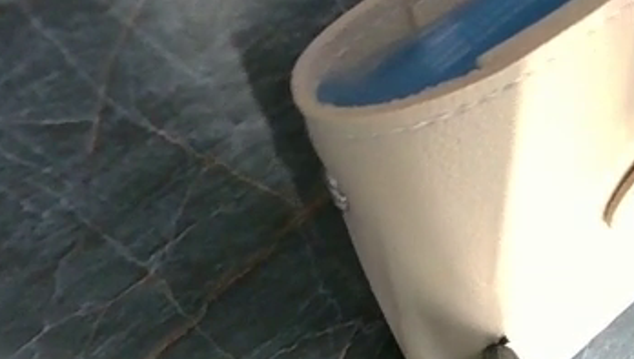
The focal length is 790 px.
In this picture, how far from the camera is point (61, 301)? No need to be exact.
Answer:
Seen from the camera, point (61, 301) lies at a depth of 0.10 metres.
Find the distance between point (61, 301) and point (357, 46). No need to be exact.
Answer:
The Euclidean distance from point (61, 301) to point (357, 46) measures 0.05 metres.
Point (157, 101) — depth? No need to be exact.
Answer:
The depth of point (157, 101) is 0.09 metres.
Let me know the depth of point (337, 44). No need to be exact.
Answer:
Point (337, 44) sits 0.09 metres from the camera.
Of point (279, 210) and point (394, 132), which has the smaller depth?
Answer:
Of point (279, 210) and point (394, 132), the shallower in depth is point (394, 132).
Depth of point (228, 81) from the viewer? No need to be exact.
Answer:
From the viewpoint of this photo, point (228, 81) is 0.09 metres away.
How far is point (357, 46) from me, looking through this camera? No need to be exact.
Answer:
The distance from the camera to point (357, 46) is 0.09 metres.
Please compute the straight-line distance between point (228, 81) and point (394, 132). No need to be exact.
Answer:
The segment joining point (228, 81) and point (394, 132) has a length of 0.02 metres.
